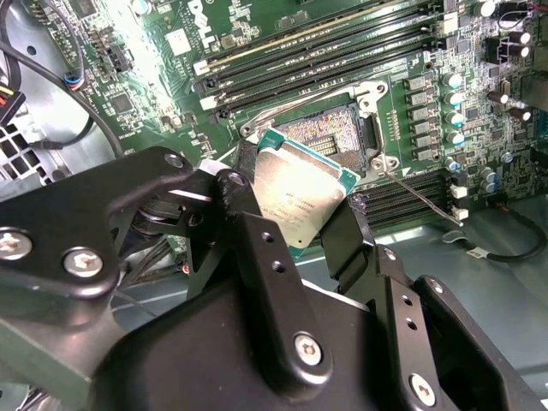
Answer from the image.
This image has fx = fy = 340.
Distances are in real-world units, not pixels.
As the crow flies, the spot at pixel (342,312) to the spot at pixel (168,211) is 6 cm.
The spot at pixel (504,258) and the spot at pixel (297,144) are 18 cm apart.
Ranking the spot at pixel (110,20) and the spot at pixel (297,144) by depth, the farther comes out as the spot at pixel (110,20).
Measured from the camera, the spot at pixel (235,324) is 7 cm away.
Measured from the camera, the spot at pixel (504,258) is 22 cm away.
The distance between the camera and the spot at pixel (168,211) comes out to 11 cm.
When the spot at pixel (488,283) and the spot at pixel (342,312) are compared by camera distance, the farther is the spot at pixel (488,283).
A straight line from the spot at pixel (235,324) to the spot at pixel (488,283) would be 21 cm long.
